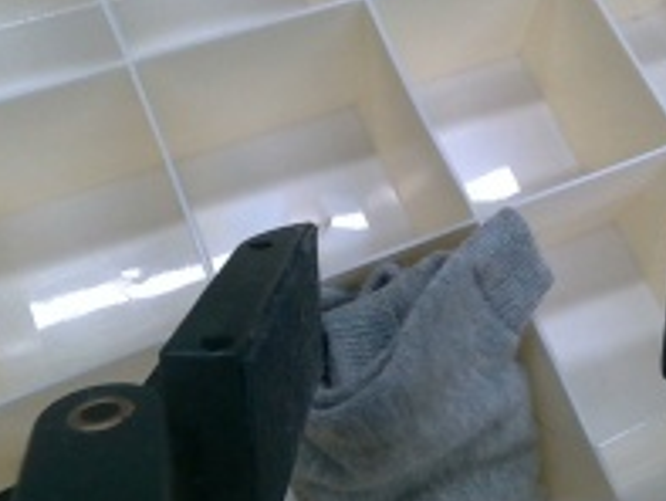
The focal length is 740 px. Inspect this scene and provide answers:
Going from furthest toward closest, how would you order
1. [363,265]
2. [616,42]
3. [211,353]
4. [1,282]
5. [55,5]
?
1. [55,5]
2. [1,282]
3. [616,42]
4. [363,265]
5. [211,353]

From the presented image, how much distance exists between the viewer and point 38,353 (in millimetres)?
191

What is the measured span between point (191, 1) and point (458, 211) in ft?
0.379

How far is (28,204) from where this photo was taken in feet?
0.661

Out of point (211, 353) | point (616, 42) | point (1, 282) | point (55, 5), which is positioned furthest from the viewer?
point (55, 5)

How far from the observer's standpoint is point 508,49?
221mm

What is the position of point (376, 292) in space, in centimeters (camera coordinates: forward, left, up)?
(14.5, -0.9, -0.8)

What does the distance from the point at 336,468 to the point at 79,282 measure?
9.2cm

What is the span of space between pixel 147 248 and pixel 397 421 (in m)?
0.096

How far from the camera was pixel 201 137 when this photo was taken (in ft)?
0.666

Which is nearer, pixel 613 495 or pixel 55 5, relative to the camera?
pixel 613 495

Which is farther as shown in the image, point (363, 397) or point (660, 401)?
point (660, 401)

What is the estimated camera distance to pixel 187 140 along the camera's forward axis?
0.662 feet

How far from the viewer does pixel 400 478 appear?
0.145m

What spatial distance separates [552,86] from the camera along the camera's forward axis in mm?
213

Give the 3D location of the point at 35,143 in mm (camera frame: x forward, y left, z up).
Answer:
(180, 68, 25)

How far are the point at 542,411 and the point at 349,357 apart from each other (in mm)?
46

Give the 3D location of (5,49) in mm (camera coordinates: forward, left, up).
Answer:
(220, 92, 57)

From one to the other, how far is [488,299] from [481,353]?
1.1 cm

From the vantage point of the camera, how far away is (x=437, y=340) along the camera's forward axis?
133mm

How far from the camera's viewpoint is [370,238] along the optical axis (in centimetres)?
20.3

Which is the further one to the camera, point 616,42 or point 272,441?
point 616,42

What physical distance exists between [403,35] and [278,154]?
1.89 inches
